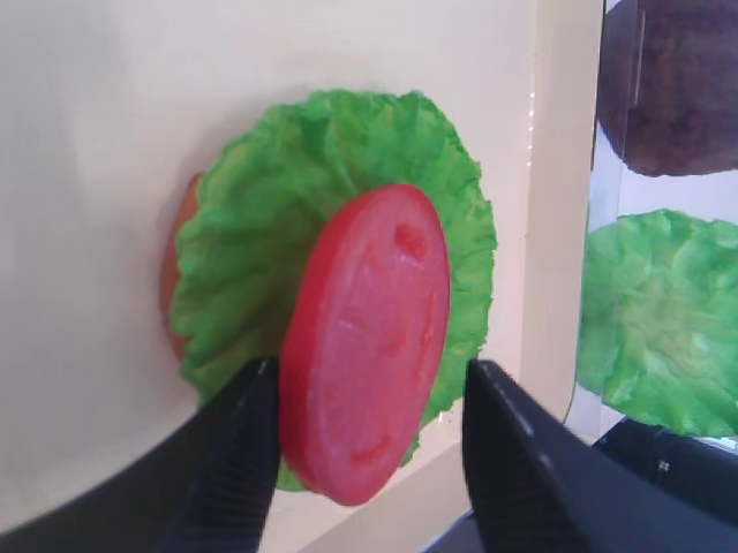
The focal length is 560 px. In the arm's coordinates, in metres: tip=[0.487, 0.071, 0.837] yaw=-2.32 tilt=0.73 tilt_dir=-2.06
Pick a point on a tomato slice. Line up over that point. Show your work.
Tomato slice: at (367, 339)
Going straight down, the gripper lands at: (366, 377)
Gap right in the image ≈ 0.002 m
Gap up in the image ≈ 0.008 m
Image right, in the arm's axes = (cos(yaw), sin(yaw)) = (cos(-2.32), sin(-2.32)) = (-0.681, -0.732)
Image up, in the arm's axes = (-sin(yaw), cos(yaw)) = (0.732, -0.681)
Move = gap right × image right + gap up × image up = 0.002 × (-0.681, -0.732) + 0.008 × (0.732, -0.681) = (0.004, -0.007) m
Target = tip + move = (0.487, 0.071) + (0.004, -0.007) = (0.491, 0.064) m
Distance to move = √(0.004² + (-0.007)²) = 0.008 m
Lined up to begin with (within 0.02 m)? 0.008 < 0.02, so yes
